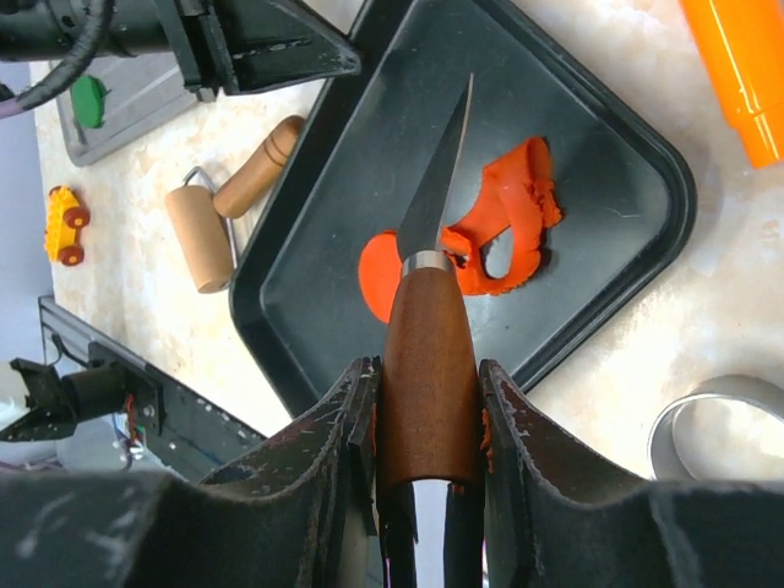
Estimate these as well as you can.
If this photo were printed as a transparency, would the wooden rolling pin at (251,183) appear on the left or right when viewed face-up?
a: left b: right
a
Suppose the camera were aimed squarely at the yellow toy. Which way, right or left, should it pan to center the wooden roller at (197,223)?
a: right b: left
a
If a tracker's offset is estimated x minus true x (rightward positive), and it put the estimate on the yellow toy when the truth was the wooden roller, is the offset negative or positive?
a: positive b: negative
b
When the wooden rolling pin is dragged toward the photo's centre, which side of it trails, left or right?
a: right b: left
b
If the yellow toy and the wooden rolling pin swapped places, would the yellow toy end up closer to the camera than it is now?
a: no b: yes
b
